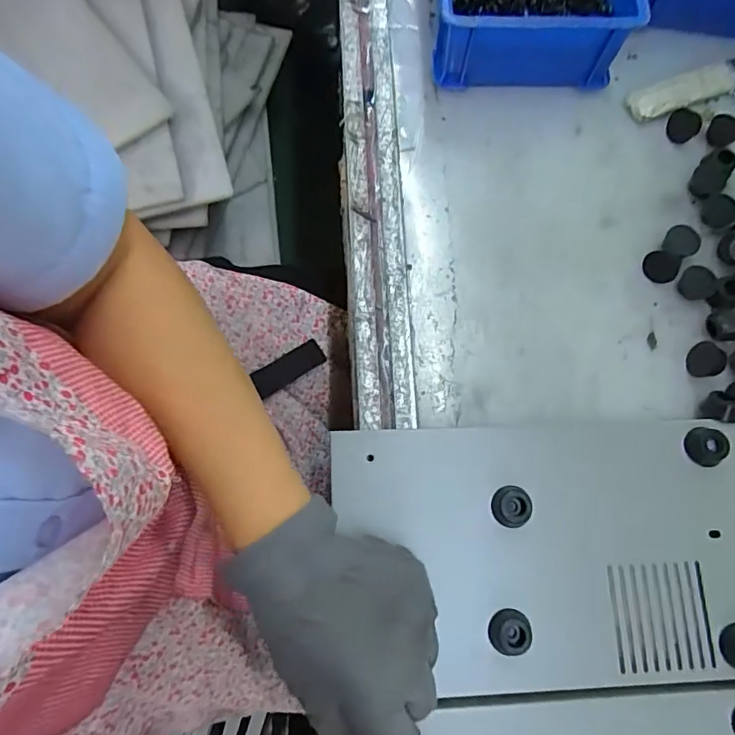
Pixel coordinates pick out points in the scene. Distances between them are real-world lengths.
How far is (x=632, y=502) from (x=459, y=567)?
0.384 ft

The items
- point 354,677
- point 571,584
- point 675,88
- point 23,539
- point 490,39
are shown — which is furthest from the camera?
point 675,88

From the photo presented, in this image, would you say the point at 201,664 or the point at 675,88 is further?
the point at 675,88

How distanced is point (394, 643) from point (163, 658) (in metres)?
0.208

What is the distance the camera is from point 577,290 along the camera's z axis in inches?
14.50

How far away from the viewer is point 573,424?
0.341 meters

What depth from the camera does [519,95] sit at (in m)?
0.416

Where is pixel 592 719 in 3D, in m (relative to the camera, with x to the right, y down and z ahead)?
(0.130, 0.201, 0.287)

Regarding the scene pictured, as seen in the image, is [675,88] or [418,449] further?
[675,88]

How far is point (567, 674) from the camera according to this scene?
292 mm

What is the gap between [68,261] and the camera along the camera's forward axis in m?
0.247

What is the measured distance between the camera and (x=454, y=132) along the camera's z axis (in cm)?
41.0

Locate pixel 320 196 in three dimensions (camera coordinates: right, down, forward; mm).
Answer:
(-116, -457, 1413)

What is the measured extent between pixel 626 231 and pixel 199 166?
2.369ft

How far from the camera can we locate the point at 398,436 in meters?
0.332

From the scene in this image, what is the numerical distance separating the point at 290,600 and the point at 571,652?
0.568 feet

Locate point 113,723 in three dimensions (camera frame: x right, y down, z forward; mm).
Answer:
(-176, 251, 372)

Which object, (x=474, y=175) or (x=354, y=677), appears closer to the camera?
(x=354, y=677)

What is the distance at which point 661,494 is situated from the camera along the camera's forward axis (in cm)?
31.9

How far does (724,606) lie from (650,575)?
48 mm

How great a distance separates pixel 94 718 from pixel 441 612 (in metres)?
0.255

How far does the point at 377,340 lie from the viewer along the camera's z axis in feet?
1.191

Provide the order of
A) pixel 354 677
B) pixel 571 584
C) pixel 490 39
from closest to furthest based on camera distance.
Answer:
pixel 354 677
pixel 571 584
pixel 490 39
